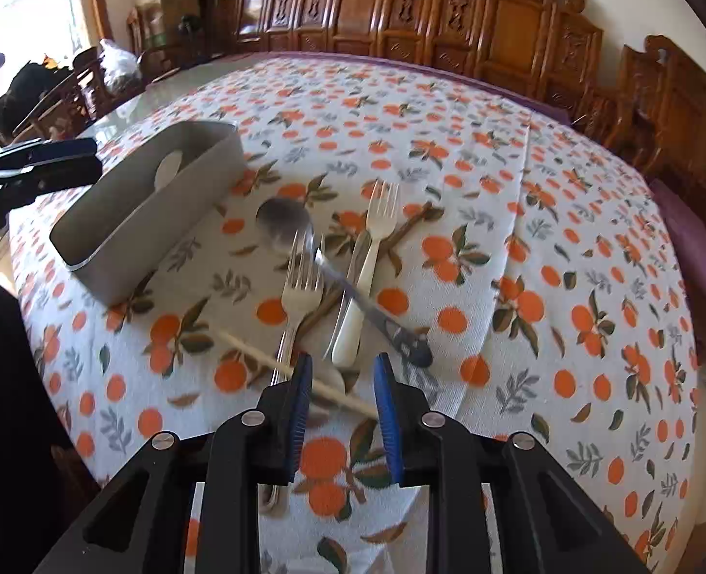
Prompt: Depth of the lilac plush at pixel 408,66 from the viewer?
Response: I can't spot any lilac plush.

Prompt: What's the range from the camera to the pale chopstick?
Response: Roughly 0.178 metres.

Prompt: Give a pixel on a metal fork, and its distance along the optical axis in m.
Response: 300,291, 0.203 metres

